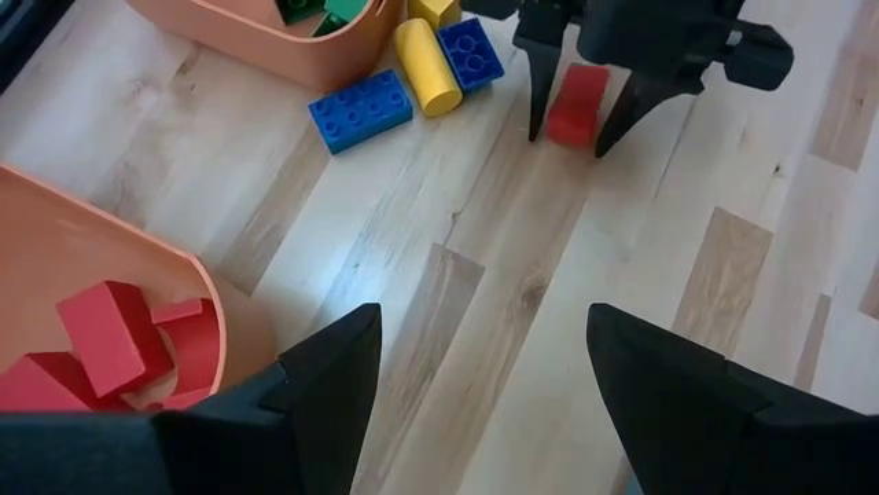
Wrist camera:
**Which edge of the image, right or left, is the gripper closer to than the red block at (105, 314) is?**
right

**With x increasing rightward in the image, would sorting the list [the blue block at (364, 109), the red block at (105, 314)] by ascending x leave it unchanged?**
no

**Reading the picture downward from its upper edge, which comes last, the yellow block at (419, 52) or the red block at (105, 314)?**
the red block

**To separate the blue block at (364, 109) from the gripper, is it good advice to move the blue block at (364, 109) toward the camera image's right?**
no

